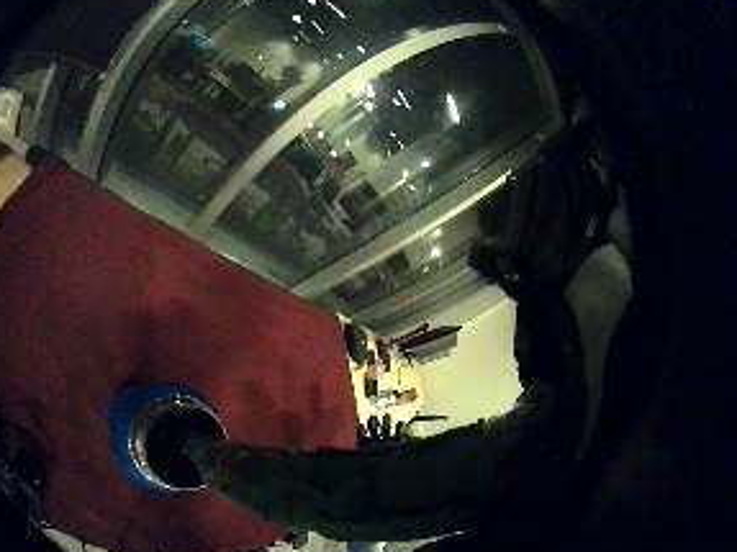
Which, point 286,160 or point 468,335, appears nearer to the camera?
point 286,160

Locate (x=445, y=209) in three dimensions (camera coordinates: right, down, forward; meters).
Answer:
(0.476, -0.386, 1.184)

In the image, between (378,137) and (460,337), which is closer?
(378,137)

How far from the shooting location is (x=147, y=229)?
234mm

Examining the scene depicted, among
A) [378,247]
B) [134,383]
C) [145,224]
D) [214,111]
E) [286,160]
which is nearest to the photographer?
[134,383]

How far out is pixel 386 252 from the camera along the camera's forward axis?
1.304 m

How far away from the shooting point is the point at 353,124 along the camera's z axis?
714mm

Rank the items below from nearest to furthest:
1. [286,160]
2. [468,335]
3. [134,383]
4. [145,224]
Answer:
[134,383], [145,224], [286,160], [468,335]

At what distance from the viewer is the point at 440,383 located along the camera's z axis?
91.19 inches

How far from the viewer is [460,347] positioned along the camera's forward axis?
232.1 cm

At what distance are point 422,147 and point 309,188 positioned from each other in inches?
23.53

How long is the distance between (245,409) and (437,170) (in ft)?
4.274

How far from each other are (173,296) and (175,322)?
2.16 inches

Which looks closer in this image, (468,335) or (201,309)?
(201,309)

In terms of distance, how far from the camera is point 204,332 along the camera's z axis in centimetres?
30.2

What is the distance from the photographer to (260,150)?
637 millimetres

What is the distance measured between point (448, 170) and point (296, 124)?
0.836 m

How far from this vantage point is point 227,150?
57.1 cm

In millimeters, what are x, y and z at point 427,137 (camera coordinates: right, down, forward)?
(332, -648, 863)

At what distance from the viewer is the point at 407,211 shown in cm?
123.8

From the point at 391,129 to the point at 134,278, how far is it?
103.0 centimetres

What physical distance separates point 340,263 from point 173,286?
1.169 m

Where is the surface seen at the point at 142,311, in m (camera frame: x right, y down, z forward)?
(-0.371, 0.064, 0.188)
